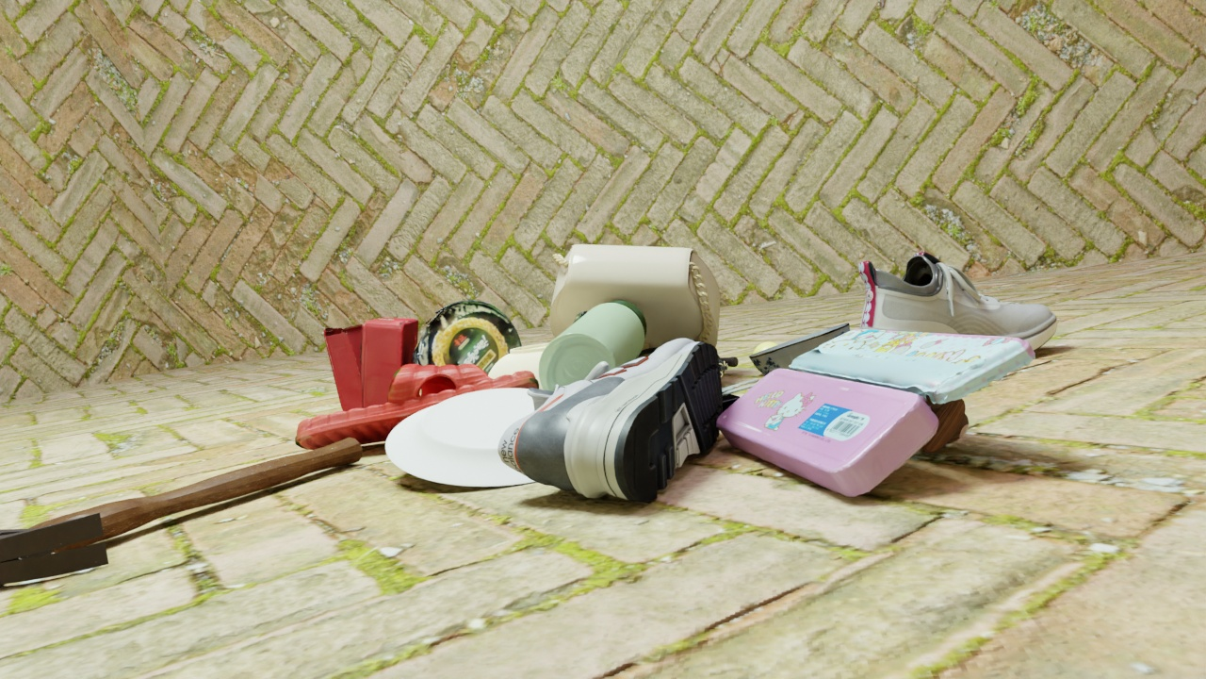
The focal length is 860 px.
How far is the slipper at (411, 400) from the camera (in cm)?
87.4
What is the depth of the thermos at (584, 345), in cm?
90.9
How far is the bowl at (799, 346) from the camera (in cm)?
94.6
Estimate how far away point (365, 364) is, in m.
1.096
